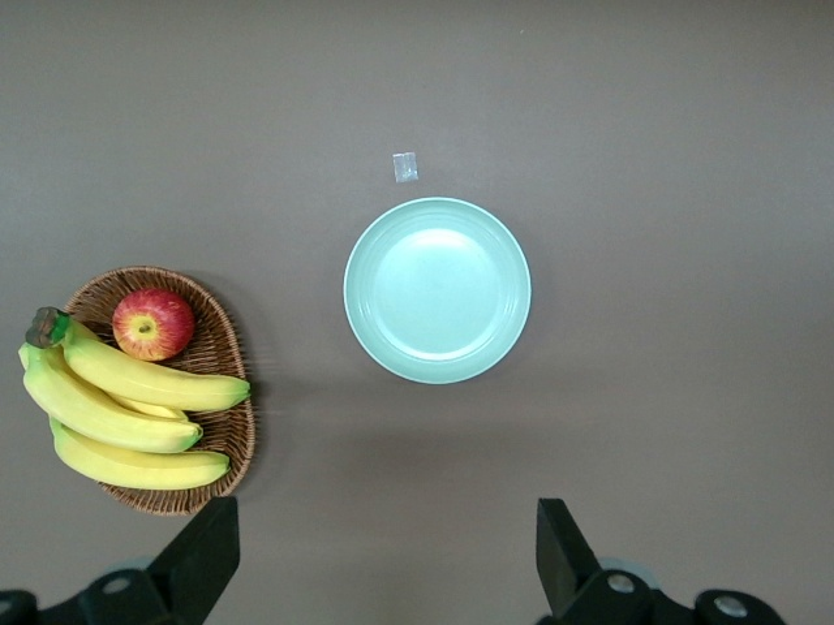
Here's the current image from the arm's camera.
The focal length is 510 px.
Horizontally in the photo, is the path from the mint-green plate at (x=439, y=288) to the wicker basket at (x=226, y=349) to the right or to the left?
left

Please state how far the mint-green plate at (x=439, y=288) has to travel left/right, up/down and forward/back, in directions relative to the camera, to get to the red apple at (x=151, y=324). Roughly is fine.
left: 28 centimetres; down: 4 centimetres; back: 6 centimetres

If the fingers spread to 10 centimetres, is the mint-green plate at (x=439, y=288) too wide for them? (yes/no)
yes

